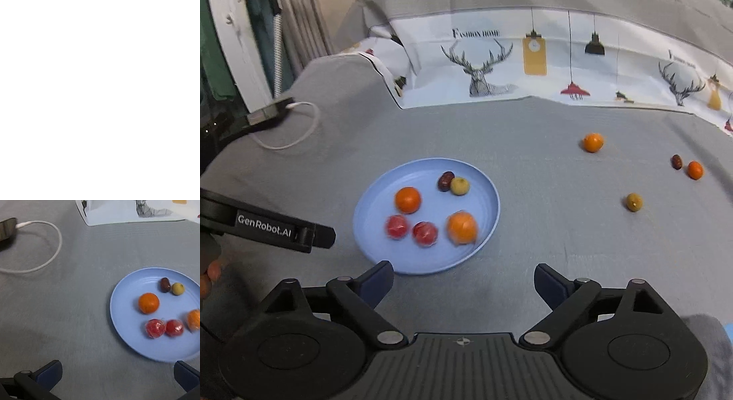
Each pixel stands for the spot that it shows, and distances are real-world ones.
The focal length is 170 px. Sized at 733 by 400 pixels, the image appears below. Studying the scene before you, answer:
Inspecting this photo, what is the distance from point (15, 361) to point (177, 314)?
0.905 ft

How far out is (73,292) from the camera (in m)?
0.296

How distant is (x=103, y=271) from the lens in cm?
37.0

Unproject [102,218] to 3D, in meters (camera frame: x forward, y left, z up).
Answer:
(0.516, -0.002, 0.267)

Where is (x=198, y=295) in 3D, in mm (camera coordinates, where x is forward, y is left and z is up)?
(306, -197, 14)

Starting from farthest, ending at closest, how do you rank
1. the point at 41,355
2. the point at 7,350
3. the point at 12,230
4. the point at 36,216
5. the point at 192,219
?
the point at 192,219 → the point at 36,216 → the point at 12,230 → the point at 41,355 → the point at 7,350

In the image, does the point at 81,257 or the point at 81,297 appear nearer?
the point at 81,297

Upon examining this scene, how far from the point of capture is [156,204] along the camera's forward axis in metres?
0.531

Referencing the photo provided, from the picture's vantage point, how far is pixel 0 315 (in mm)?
178

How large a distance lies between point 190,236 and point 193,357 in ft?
1.220

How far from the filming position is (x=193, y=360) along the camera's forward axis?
0.248 m

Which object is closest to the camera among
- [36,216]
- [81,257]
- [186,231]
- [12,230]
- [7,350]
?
[7,350]

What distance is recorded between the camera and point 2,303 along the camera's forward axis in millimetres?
185

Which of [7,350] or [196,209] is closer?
[7,350]

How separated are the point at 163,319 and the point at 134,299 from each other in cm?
6.7

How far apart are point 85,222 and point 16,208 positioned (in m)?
0.251

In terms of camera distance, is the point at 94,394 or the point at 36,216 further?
the point at 36,216

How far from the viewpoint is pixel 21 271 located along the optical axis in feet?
0.670

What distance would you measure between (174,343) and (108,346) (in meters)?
0.113

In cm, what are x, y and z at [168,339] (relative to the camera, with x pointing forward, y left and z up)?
(27.2, -11.6, -6.5)

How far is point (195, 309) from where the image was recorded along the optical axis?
0.297 m

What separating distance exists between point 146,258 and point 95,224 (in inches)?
8.32

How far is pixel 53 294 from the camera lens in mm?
251
